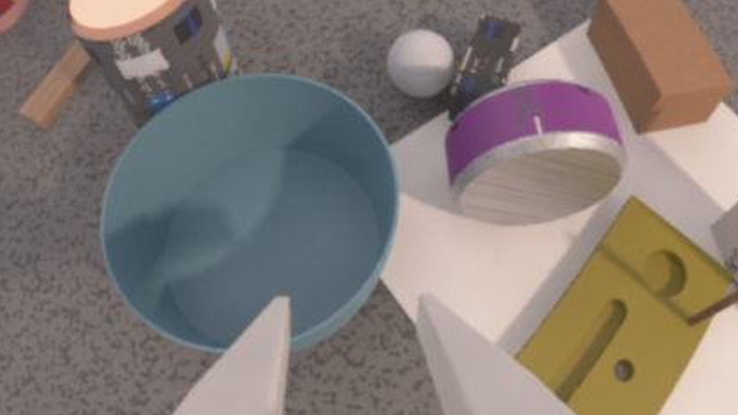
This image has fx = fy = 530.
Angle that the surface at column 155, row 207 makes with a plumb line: 10°
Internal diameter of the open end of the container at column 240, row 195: 13 centimeters
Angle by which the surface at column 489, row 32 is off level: 0°
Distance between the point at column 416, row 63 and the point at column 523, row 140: 10 centimeters
